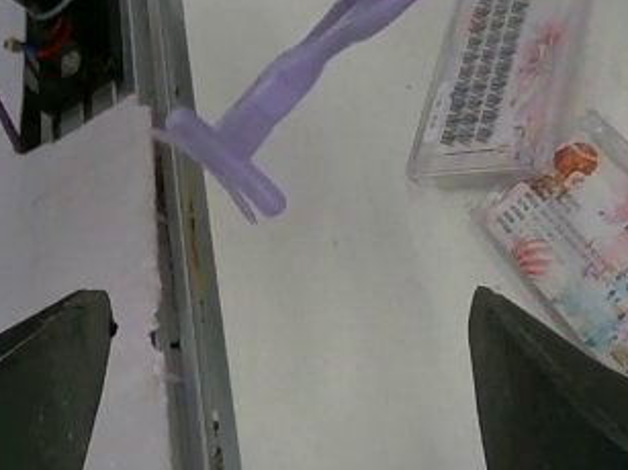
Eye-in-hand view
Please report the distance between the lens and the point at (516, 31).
344 millimeters
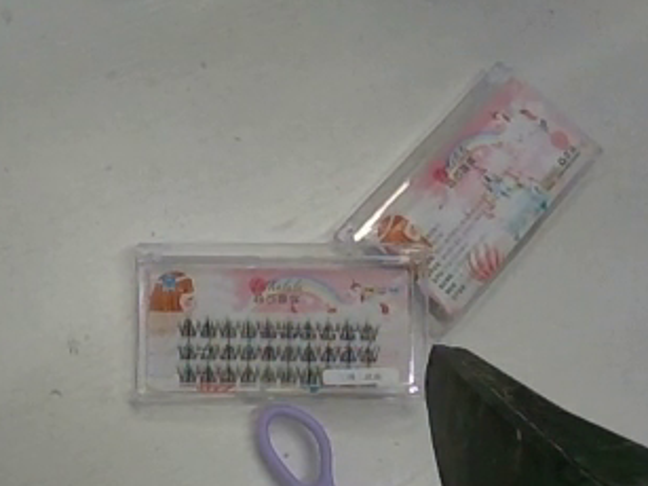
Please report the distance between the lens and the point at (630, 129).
413 millimeters
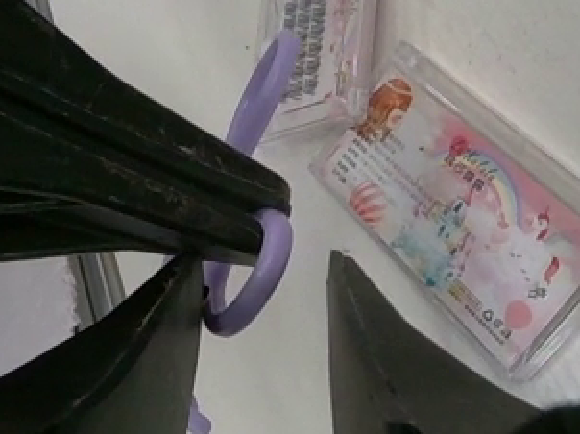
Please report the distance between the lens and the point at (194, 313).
135 millimeters
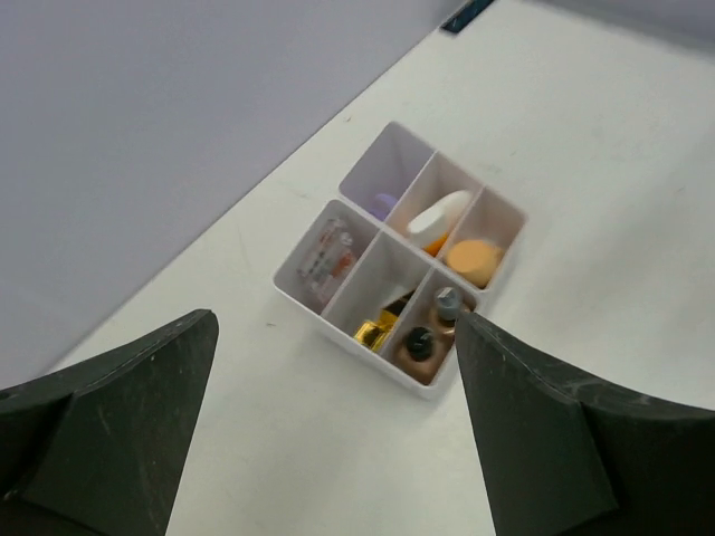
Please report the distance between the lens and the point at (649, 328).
421 millimeters
